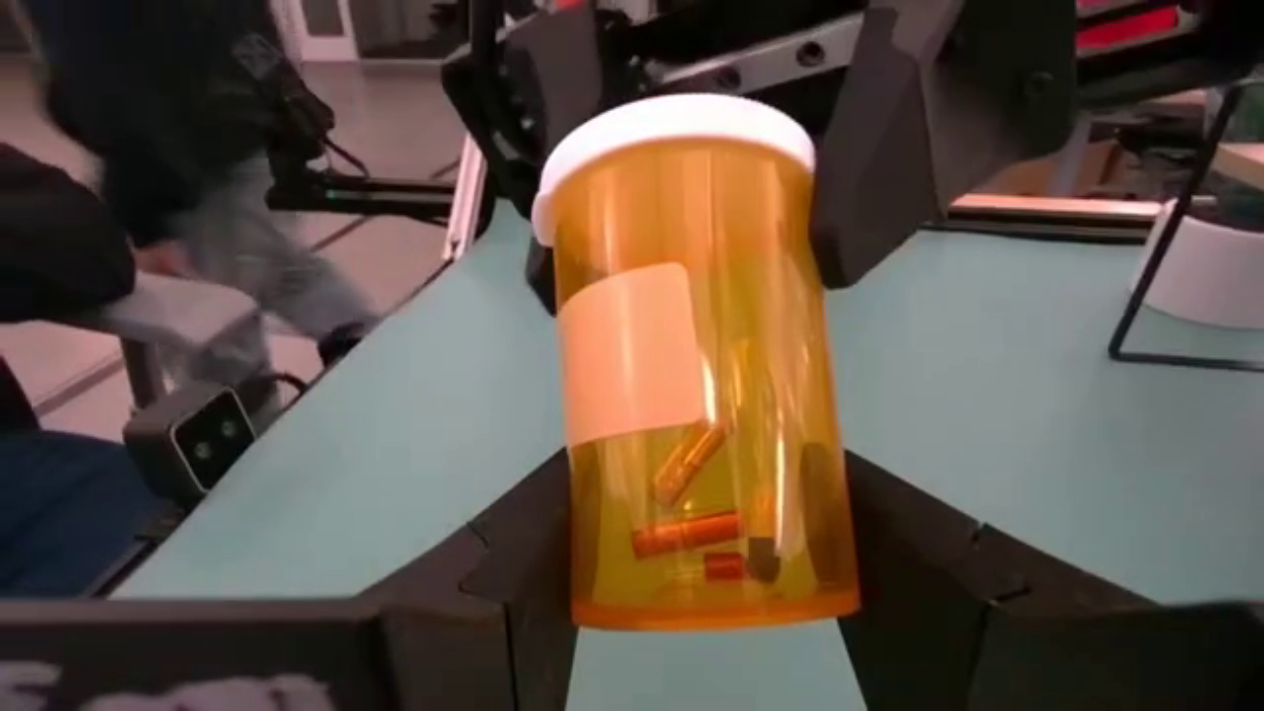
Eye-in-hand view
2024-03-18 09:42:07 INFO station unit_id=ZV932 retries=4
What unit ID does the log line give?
ZV932
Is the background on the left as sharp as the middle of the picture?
No, it's blurrier
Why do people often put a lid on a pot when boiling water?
A lid keeps the heat in, so the water boils faster.
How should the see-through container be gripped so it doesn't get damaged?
Hold it around its sides with gentle, even pressure so the plastic isn't crushed.
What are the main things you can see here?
Pill bottle, capsules, black grippers, pale green tabletop, small camera, person
What is the real-world size of the orange bottle seen at [694, 394] at its longest?
67 mm.
